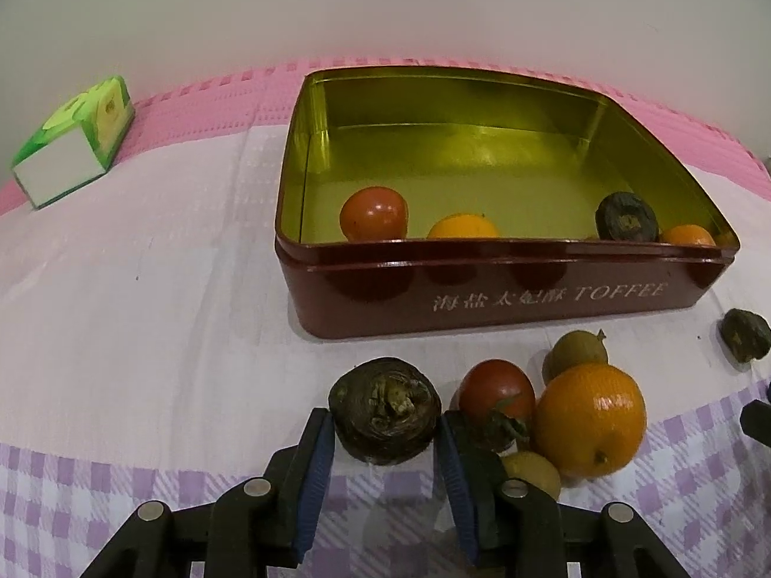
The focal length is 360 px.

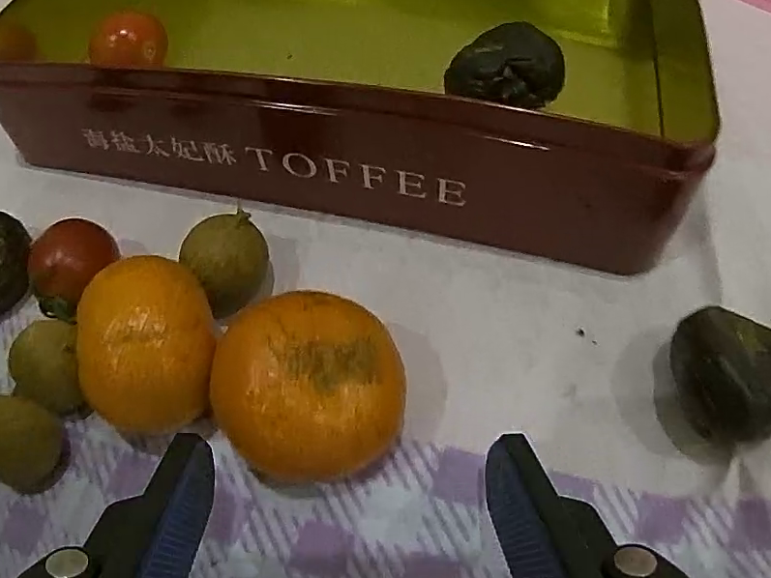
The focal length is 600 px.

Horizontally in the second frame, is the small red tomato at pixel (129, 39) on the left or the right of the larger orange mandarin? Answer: left
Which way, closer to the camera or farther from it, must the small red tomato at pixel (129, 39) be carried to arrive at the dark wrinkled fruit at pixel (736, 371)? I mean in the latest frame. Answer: closer
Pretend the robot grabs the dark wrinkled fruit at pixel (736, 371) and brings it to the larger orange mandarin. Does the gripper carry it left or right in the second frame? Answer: left
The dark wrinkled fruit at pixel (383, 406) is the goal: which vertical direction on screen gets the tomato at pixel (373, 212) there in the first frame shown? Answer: down
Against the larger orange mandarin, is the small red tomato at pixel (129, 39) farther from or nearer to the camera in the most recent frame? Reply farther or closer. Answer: farther
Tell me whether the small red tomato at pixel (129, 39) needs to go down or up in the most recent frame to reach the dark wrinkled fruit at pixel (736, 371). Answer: down
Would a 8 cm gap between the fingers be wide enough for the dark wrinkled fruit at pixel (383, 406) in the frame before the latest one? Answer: Yep
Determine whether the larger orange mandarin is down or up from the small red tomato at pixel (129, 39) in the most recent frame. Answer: down
